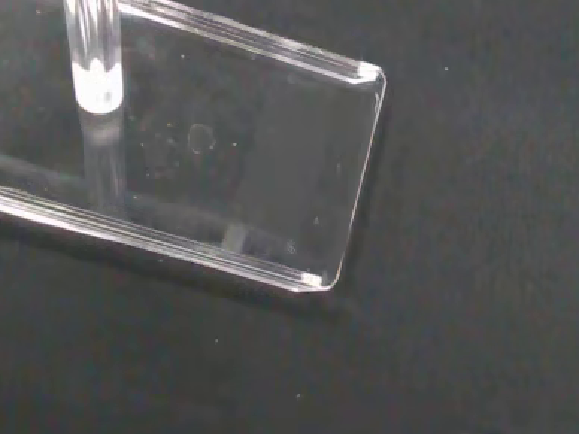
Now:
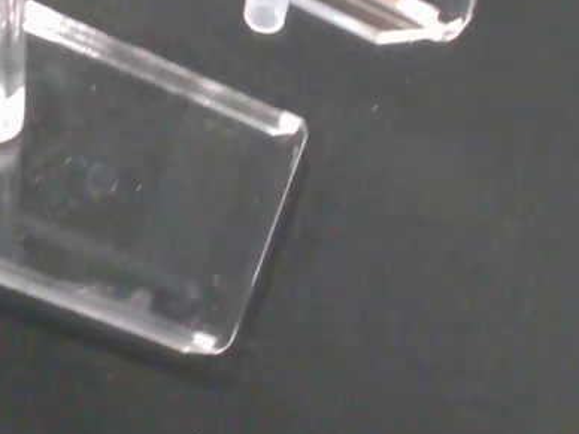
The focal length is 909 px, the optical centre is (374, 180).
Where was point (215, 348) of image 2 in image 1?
[323, 285]
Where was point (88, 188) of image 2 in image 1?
[188, 150]
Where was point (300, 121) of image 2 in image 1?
[378, 69]
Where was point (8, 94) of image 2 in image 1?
[107, 68]
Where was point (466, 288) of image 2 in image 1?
[555, 213]
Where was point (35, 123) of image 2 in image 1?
[133, 94]
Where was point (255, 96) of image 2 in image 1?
[332, 50]
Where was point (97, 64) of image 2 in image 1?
[183, 35]
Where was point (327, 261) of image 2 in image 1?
[417, 199]
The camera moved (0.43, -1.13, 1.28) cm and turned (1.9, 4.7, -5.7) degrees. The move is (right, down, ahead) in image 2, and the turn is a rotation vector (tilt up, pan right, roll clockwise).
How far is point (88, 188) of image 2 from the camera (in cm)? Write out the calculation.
Same point in image 1: (188, 150)
Lens distortion: small
Corrected for the turn = (188, 150) rotated by (-1.9, -4.7, 5.7) degrees = (112, 157)
Parallax in y = 157 − 188 = -31 px
Pixels from centre = 157 − 180 = -23 px
Depth = (focal length × move down − pixels from centre × move ahead) ÷ parallax = (909 × (-1.13) − (-23) × 1.28) ÷ (-31) = (-1027.17 − (-29.44)) ÷ (-31) = -997.73 ÷ (-31) = 32.2 cm
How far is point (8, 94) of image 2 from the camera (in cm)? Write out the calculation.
Same point in image 1: (107, 68)
Lens distortion: small
Corrected for the turn = (107, 68) rotated by (-1.9, -4.7, 5.7) degrees = (37, 66)
Parallax in x = 37 − 8 = 29 px
Pixels from centre = 37 − 374 = -337 px
Depth = (focal length × move right − pixels from centre × move ahead) ÷ parallax = (909 × 0.43 − (-337) × 1.28) ÷ 29 = (390.87 − (-431.36)) ÷ 29 = 822.23 ÷ 29 = 28.4 cm
